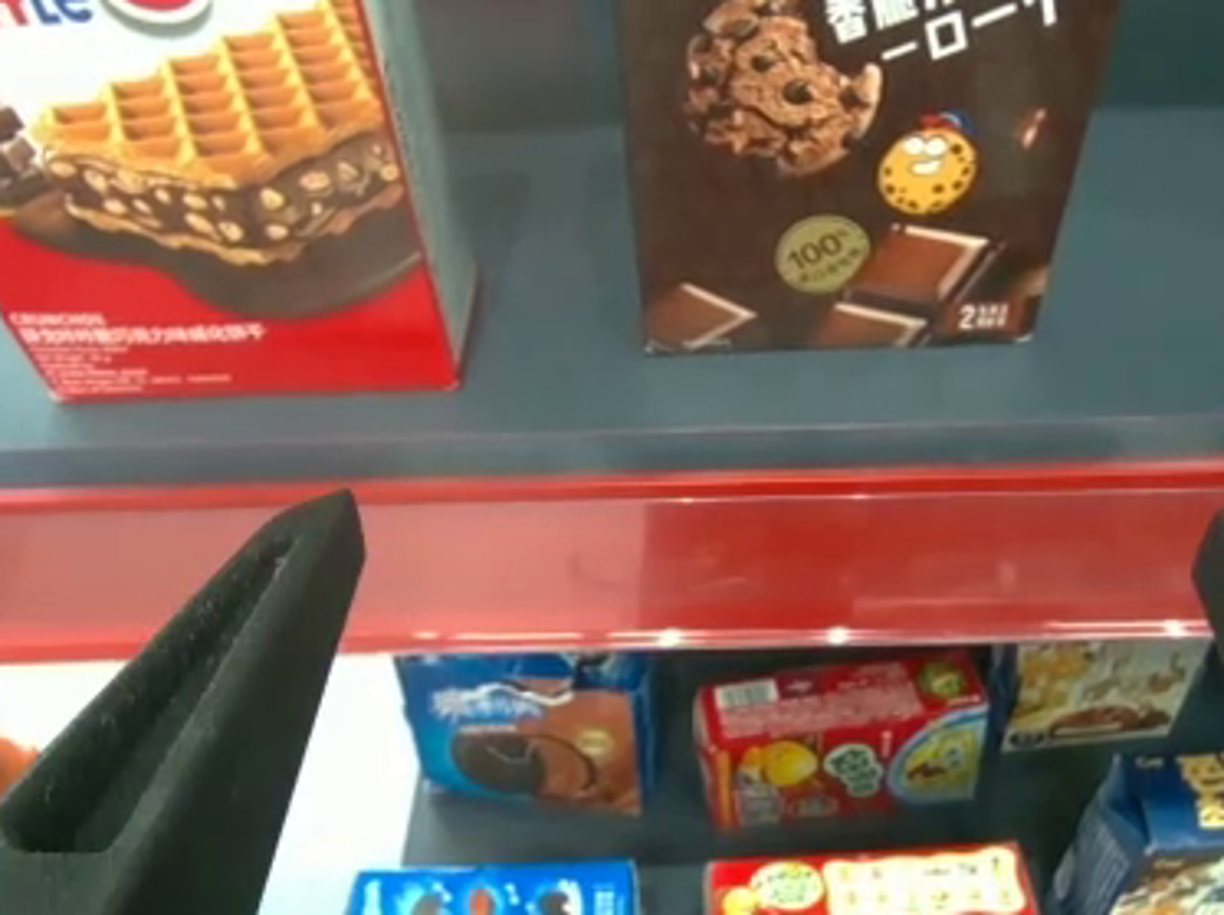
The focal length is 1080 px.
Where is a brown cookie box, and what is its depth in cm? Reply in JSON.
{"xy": [858, 162], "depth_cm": 20.9}
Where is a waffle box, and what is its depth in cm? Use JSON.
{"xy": [182, 178], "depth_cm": 20.2}
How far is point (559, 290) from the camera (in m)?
0.263
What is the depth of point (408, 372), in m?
0.238
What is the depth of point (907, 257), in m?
0.226
